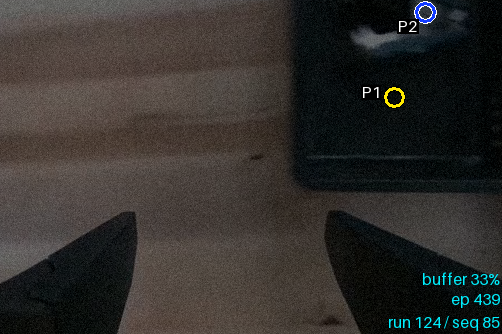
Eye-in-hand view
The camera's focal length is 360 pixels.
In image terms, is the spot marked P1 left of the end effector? no
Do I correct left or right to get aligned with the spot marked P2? right
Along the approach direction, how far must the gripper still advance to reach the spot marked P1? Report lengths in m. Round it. 0.09 m
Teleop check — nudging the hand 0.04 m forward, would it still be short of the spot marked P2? yes
